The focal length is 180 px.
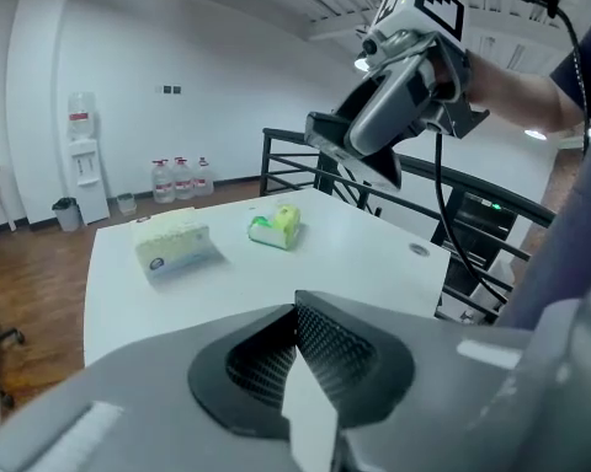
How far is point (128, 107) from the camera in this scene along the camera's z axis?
1.400m

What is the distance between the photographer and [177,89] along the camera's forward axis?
1665 millimetres

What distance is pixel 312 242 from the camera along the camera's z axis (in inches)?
19.43

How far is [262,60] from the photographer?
2.109m

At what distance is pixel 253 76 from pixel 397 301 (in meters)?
3.249

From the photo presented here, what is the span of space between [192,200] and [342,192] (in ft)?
8.217

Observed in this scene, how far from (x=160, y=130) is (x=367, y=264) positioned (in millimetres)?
2709

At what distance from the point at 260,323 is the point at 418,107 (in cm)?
17.7

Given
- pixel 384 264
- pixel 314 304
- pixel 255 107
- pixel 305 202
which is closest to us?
pixel 314 304

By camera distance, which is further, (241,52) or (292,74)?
(292,74)

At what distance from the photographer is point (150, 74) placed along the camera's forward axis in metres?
1.358

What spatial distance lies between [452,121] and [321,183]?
233.2 centimetres

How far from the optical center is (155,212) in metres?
1.864

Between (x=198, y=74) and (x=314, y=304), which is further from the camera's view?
(x=198, y=74)

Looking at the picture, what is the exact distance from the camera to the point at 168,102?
168.0 centimetres

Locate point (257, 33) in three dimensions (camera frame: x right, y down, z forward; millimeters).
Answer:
(-557, -3077, 1812)

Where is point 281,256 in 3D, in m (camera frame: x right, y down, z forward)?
(-0.032, 0.047, 0.428)

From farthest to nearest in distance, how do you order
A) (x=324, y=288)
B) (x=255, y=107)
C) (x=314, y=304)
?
(x=255, y=107), (x=324, y=288), (x=314, y=304)

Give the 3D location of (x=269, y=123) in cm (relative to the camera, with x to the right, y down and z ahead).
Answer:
(-43.9, -188.2, 273.5)

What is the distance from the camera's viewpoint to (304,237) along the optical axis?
0.506 meters

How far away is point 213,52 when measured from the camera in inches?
64.99

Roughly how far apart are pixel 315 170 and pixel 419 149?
367.1 centimetres

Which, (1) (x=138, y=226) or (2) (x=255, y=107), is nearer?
(1) (x=138, y=226)
